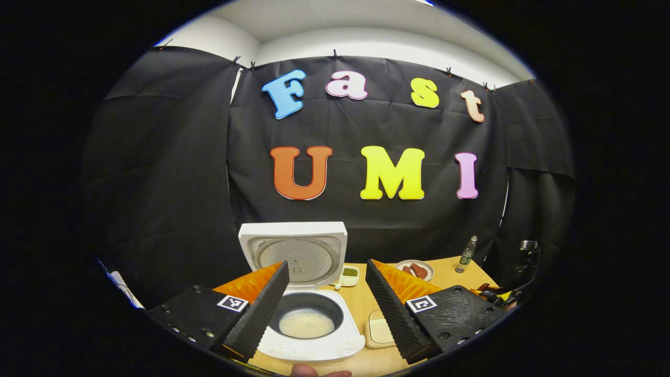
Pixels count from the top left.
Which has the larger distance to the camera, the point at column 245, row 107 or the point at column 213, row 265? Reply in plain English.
It would be the point at column 245, row 107.
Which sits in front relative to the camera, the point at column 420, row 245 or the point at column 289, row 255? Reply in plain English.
The point at column 289, row 255 sits closer.
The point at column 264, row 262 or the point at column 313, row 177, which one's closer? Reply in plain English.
The point at column 264, row 262, it seems.
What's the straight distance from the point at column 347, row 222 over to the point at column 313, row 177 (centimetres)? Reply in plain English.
I'd say 30.0 cm.
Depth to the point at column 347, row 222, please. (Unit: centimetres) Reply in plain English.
It's about 79.9 cm away.
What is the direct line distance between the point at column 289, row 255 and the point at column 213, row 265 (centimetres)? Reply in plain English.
Somewhere around 66.1 cm.
